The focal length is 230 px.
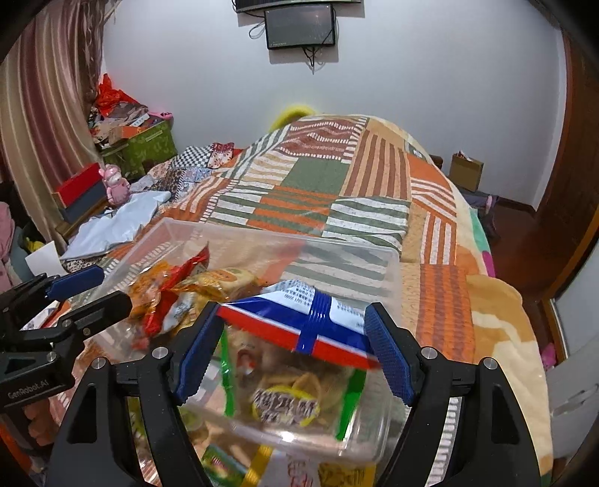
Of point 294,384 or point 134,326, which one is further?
point 134,326

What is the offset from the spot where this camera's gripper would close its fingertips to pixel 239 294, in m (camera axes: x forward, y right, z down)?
(0.051, -0.043, 0.000)

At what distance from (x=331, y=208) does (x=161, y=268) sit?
0.850 ft

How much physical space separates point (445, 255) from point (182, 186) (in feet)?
3.15

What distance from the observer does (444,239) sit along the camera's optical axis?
12.44 inches

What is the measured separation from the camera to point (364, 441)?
0.409 feet

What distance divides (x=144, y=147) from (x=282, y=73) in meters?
1.02

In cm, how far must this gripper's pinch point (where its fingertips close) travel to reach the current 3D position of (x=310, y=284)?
12.7

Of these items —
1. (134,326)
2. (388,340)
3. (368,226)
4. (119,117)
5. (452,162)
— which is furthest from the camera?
(119,117)

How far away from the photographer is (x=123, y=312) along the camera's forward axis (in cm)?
11.3

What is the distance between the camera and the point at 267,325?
112 millimetres

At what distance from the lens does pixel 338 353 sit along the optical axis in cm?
11.2

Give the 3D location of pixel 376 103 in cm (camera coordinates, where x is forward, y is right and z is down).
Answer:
(115.8, 51.5, -89.5)

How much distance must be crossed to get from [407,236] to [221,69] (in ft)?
5.13

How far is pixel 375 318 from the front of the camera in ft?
0.33

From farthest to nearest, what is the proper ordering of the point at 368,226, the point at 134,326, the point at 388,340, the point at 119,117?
the point at 119,117 → the point at 368,226 → the point at 134,326 → the point at 388,340

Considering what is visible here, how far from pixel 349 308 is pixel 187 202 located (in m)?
0.38

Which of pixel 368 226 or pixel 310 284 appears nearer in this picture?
pixel 310 284

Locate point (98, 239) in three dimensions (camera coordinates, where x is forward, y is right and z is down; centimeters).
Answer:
(58.1, -65.7, -3.1)

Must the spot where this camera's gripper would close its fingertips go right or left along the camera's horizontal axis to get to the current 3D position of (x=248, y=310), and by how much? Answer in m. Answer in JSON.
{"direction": "left", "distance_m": 0.024}

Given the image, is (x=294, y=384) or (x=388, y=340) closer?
(x=388, y=340)

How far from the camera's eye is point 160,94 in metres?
1.27

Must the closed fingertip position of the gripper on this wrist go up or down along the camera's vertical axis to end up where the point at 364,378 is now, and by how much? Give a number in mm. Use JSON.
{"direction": "down", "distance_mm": 44}

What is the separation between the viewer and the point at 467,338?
0.564 ft

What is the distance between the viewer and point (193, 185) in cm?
89.7

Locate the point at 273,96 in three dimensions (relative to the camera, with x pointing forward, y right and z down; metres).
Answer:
(1.250, -0.122, -0.977)

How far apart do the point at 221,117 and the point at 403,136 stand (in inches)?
51.46
